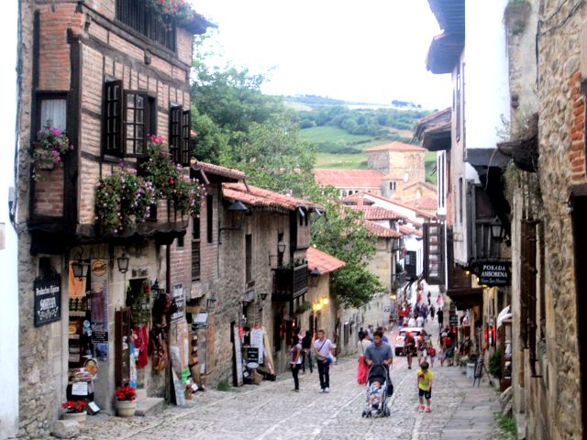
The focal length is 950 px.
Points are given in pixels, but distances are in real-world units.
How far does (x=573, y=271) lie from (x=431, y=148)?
21.1 meters

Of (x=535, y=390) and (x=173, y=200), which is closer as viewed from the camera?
(x=535, y=390)

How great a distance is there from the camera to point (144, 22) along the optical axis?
1781 cm

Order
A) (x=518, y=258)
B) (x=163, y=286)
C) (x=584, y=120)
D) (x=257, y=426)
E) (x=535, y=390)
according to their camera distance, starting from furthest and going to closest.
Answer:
1. (x=163, y=286)
2. (x=257, y=426)
3. (x=518, y=258)
4. (x=535, y=390)
5. (x=584, y=120)

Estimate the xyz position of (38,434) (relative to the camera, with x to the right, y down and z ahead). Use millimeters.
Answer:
(-3773, 3175, 14148)

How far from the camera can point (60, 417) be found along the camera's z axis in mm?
15125

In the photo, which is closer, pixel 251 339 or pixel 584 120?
pixel 584 120

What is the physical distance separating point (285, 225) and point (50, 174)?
21.3 meters

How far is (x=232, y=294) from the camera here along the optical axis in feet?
88.7

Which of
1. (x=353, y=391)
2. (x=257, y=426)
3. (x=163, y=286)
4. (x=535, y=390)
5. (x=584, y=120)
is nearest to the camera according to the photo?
(x=584, y=120)

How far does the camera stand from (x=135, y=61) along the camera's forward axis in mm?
17219

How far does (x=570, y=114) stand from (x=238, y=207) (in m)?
18.0

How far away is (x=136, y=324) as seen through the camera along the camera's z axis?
61.9 ft

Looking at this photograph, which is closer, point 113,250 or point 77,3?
point 77,3

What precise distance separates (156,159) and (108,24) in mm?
2712

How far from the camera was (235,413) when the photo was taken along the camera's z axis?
19.3 metres

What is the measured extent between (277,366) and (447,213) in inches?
326

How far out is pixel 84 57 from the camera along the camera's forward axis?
14609mm

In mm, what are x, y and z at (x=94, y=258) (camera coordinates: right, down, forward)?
(-3452, 675, 16516)

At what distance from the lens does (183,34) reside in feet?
66.8

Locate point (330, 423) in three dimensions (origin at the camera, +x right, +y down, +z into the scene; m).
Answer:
(0.68, 3.73, 17.44)

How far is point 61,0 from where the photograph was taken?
14.2 metres

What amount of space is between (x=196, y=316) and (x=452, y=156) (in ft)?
26.0
